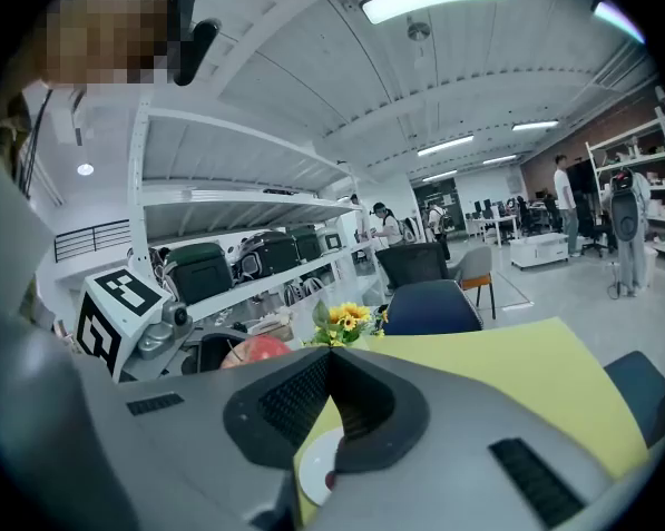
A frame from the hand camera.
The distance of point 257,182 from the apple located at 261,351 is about 66.2 in.
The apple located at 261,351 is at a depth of 5.1 in.
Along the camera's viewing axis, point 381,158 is 146.9 in out.
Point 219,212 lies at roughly 31.1 in from the camera.
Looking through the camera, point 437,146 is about 103.5 in away.
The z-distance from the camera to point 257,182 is 55.8 in.
